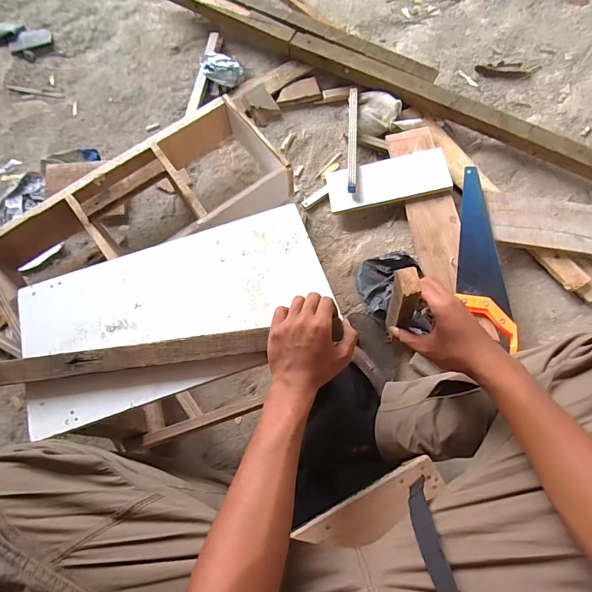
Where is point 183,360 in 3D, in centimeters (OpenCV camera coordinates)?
(-14.4, 8.2, 49.1)

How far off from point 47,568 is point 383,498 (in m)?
0.375

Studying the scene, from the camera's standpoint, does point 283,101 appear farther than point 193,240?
Yes

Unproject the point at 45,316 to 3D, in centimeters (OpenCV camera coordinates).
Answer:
(-35.3, 2.9, 53.9)

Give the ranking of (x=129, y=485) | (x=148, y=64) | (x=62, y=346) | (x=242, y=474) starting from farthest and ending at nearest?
1. (x=148, y=64)
2. (x=62, y=346)
3. (x=129, y=485)
4. (x=242, y=474)

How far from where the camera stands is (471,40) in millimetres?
1025

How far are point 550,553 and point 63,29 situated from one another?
153.7 centimetres

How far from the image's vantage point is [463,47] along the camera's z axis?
101.9cm

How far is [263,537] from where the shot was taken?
0.328 metres

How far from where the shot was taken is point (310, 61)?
0.971 m

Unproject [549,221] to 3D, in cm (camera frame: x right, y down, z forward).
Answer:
(53.8, -15.7, 80.6)

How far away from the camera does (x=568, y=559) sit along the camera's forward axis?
368 mm

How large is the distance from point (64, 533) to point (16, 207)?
80.0 cm

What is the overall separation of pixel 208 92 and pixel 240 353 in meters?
0.798

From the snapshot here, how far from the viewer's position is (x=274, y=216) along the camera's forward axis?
590 mm

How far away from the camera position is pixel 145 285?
555 millimetres

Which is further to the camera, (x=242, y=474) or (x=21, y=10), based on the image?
(x=21, y=10)

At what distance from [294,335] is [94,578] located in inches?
11.95

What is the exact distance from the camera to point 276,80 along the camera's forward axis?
97.2cm

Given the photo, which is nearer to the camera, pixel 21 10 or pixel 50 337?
pixel 50 337

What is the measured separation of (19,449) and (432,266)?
2.395 feet

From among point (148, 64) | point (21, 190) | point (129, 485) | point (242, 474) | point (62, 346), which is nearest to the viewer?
point (242, 474)

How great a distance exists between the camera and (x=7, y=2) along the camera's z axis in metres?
1.118
